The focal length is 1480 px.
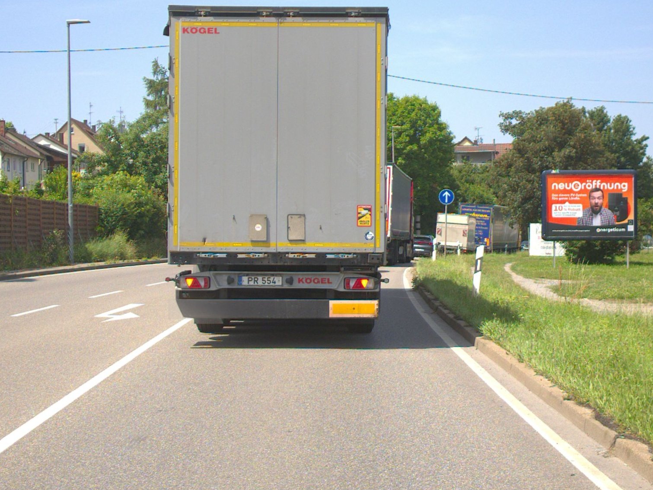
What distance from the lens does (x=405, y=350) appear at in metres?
17.5

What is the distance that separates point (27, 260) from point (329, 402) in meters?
30.9

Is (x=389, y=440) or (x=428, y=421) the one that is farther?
(x=428, y=421)

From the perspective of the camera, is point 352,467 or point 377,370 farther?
point 377,370

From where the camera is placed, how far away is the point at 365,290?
55.9ft

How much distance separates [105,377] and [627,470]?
664 cm

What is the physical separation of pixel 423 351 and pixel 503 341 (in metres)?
0.93

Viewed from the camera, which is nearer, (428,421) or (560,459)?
(560,459)

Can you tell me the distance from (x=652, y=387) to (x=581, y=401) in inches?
24.1

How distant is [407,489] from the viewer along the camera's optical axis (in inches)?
332

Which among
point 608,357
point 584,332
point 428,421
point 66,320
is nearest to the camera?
point 428,421

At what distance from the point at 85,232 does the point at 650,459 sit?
41.9 metres

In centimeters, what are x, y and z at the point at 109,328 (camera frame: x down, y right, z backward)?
(116, -303, -2066)

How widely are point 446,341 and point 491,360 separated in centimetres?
267

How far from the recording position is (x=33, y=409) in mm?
11918

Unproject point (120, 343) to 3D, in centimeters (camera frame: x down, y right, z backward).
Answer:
(118, -249, -1788)

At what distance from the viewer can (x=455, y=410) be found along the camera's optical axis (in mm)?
11884

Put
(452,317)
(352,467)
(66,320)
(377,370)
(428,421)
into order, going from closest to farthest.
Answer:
(352,467)
(428,421)
(377,370)
(66,320)
(452,317)

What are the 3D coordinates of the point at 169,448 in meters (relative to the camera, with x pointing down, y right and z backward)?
(1.36, -1.06, -9.99)

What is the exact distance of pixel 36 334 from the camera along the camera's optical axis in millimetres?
19424

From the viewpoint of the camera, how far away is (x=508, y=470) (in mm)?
9099

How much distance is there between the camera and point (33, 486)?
28.0ft

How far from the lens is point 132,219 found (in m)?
56.9
